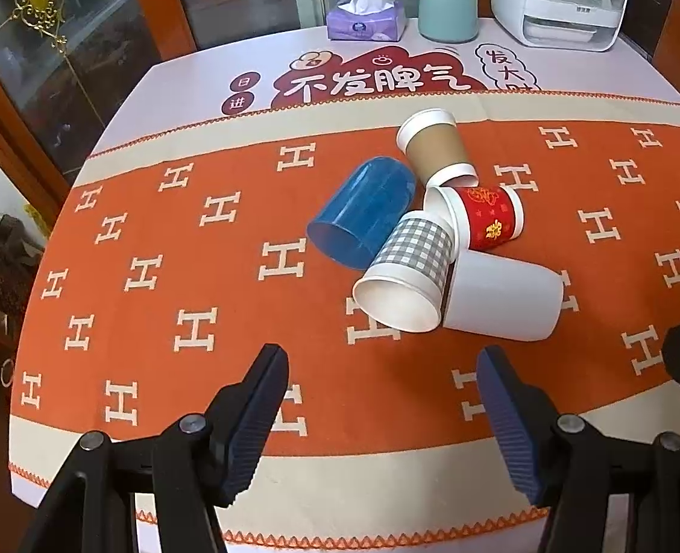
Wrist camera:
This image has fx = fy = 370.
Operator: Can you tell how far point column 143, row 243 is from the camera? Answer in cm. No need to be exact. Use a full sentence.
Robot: Point column 143, row 243 sits 42cm from the camera.
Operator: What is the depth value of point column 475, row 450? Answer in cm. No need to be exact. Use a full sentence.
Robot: In this image, the depth of point column 475, row 450 is roughly 27cm.
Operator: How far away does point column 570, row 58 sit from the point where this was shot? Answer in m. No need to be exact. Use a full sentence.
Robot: Seen from the camera, point column 570, row 58 lies at a depth of 0.53m.
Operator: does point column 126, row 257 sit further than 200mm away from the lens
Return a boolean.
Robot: true
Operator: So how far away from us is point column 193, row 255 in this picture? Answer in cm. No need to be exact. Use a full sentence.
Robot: In this image, the depth of point column 193, row 255 is roughly 40cm.
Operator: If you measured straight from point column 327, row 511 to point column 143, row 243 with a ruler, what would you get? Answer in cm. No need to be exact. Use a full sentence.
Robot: Measured in 3D, the distance from point column 327, row 511 to point column 143, row 243 is 37cm.
